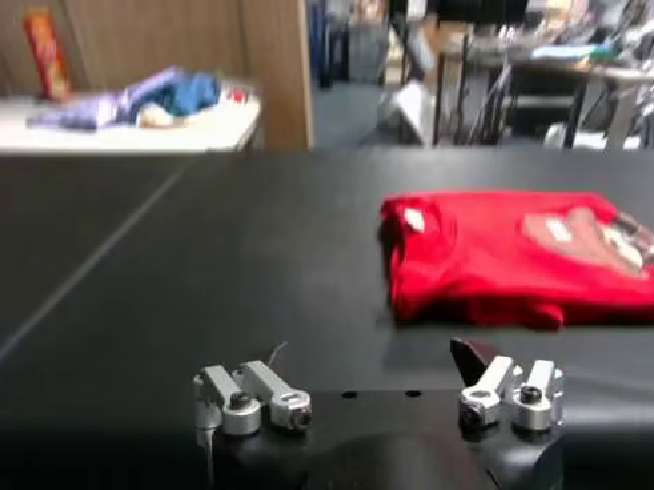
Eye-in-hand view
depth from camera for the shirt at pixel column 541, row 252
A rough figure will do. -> Roughly 38 centimetres.
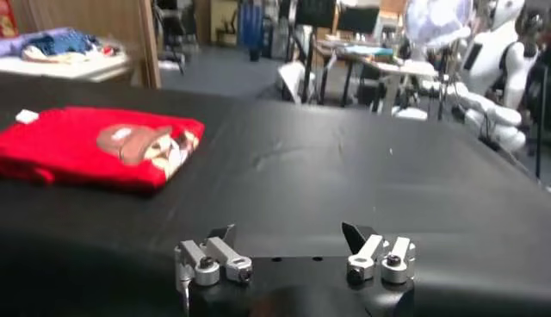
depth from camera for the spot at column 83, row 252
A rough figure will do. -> Roughly 28 centimetres.
